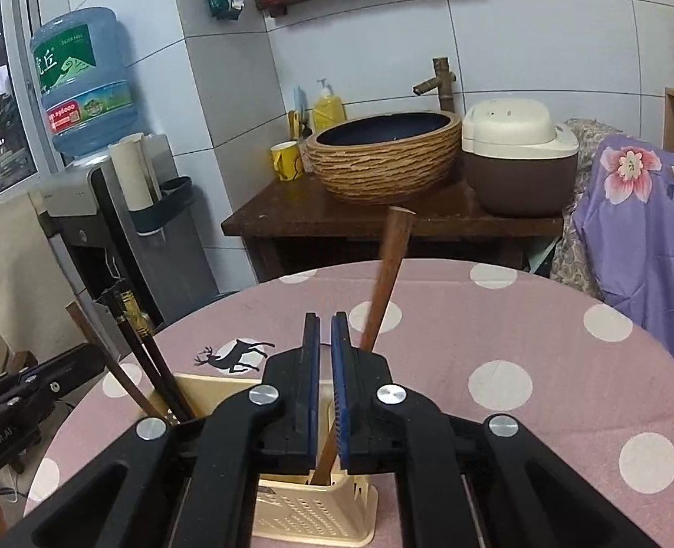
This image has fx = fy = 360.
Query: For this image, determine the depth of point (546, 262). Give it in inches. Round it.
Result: 26
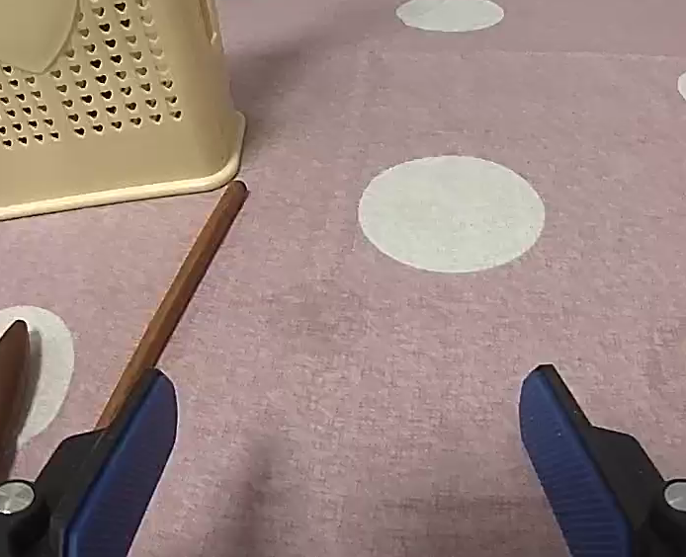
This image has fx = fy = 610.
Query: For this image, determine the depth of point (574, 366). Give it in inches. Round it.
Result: 7
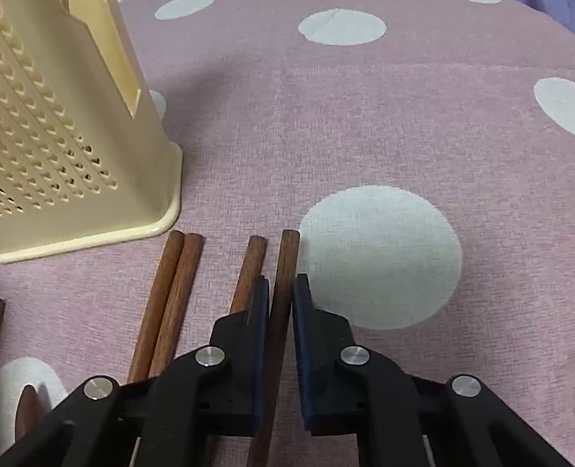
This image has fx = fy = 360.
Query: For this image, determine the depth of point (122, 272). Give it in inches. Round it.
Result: 6
